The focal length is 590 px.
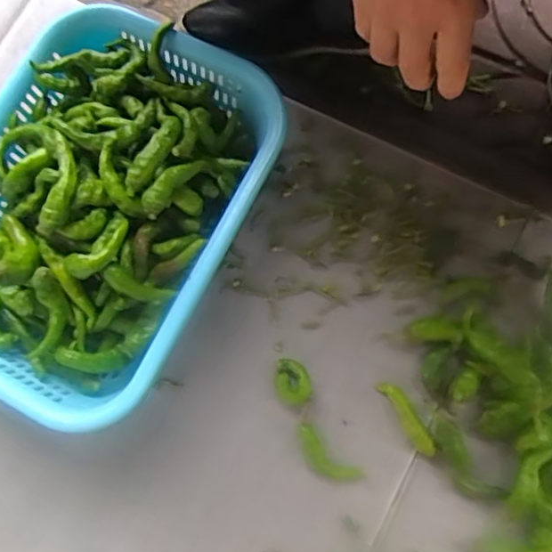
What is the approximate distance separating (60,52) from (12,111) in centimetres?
7.2

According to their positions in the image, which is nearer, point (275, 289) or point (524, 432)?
point (524, 432)

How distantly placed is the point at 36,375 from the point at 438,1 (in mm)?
420

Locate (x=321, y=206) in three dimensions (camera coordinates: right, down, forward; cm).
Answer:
(4.4, -7.2, 59.6)

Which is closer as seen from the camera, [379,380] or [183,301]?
[183,301]

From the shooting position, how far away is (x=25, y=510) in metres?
0.51

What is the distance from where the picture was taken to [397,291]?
0.57m

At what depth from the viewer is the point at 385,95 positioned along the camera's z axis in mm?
654

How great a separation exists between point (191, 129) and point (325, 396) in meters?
0.27

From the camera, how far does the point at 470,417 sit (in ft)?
1.71

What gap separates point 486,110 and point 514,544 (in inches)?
17.00

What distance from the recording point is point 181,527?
20.69 inches

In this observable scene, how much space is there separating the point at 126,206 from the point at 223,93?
0.16 meters

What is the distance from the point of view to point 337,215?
1.913ft

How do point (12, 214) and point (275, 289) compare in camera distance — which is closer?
point (12, 214)

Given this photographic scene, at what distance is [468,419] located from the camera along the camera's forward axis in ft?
1.71

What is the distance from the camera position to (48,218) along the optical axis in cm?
46.6

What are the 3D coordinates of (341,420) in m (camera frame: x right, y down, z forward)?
(0.058, 0.130, 0.550)

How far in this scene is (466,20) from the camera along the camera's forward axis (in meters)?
0.37

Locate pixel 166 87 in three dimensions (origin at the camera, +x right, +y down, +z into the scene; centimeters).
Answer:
(-10.3, -17.6, 53.5)

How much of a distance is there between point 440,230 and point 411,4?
265mm
